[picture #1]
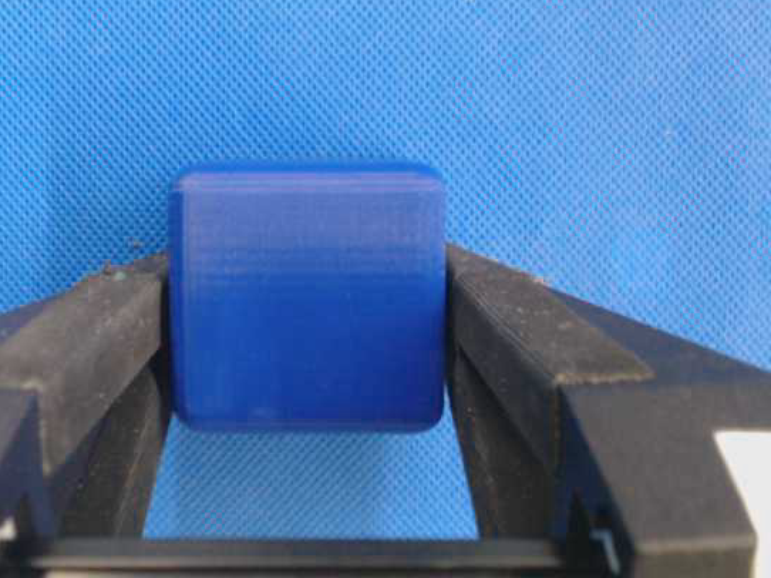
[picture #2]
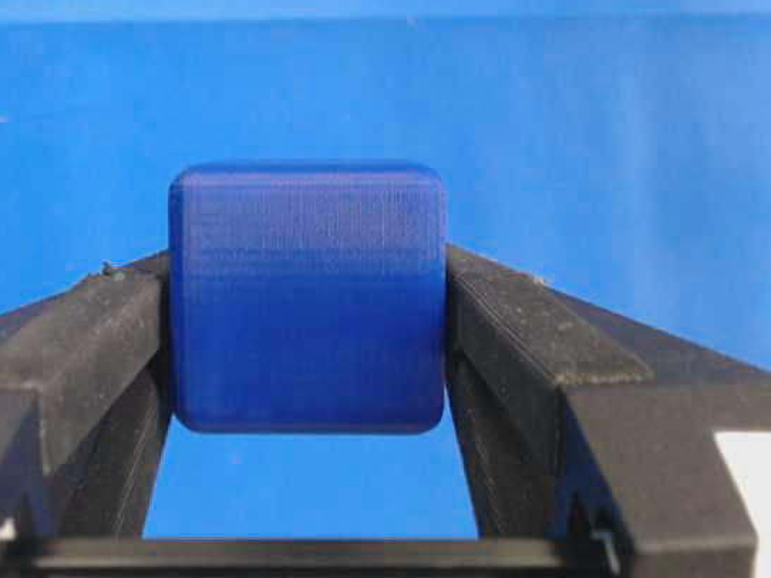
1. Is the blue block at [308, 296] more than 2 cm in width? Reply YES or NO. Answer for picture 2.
YES
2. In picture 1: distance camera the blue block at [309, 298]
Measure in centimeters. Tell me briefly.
The blue block at [309, 298] lies at roughly 13.7 cm from the camera.
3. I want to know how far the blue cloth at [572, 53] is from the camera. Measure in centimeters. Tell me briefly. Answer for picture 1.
Relative to the camera, the blue cloth at [572, 53] sits at a depth of 17.0 cm.
